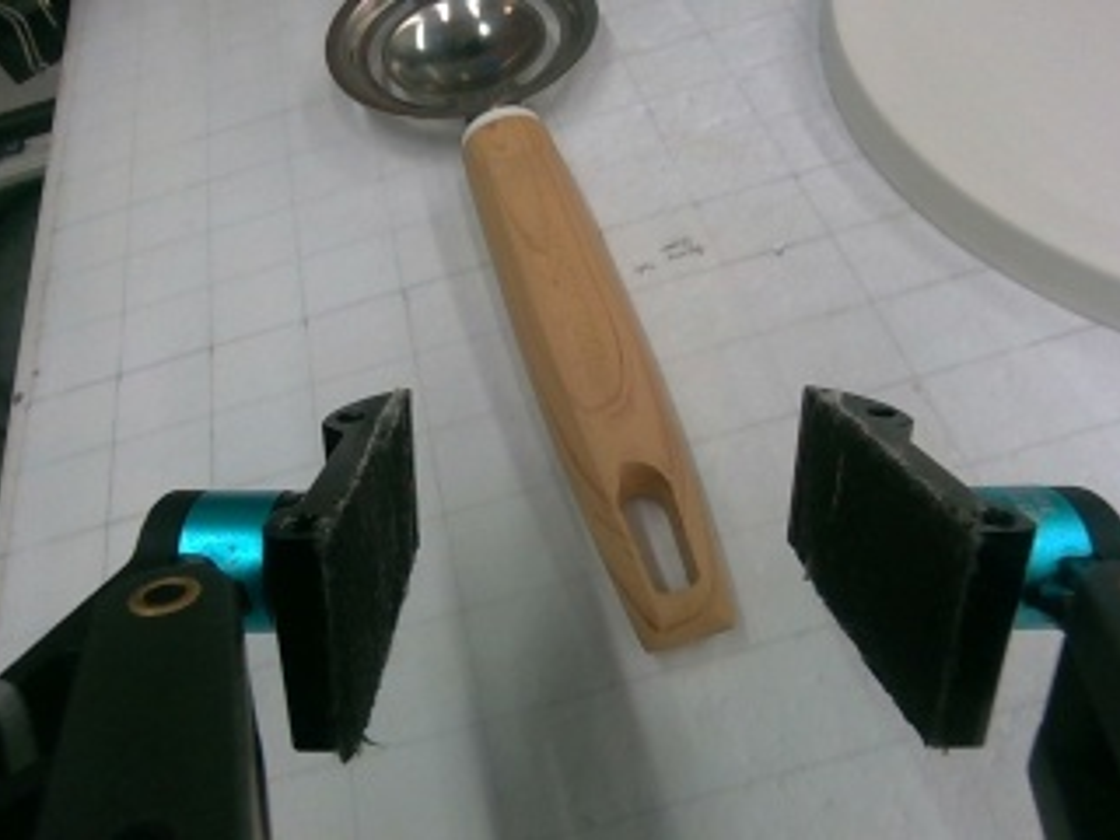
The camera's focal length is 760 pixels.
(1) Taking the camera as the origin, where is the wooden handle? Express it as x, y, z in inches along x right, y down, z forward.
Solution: [0.4, -0.4, 5.5]
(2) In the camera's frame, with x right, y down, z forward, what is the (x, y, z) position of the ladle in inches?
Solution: [-0.8, -4.0, 8.4]
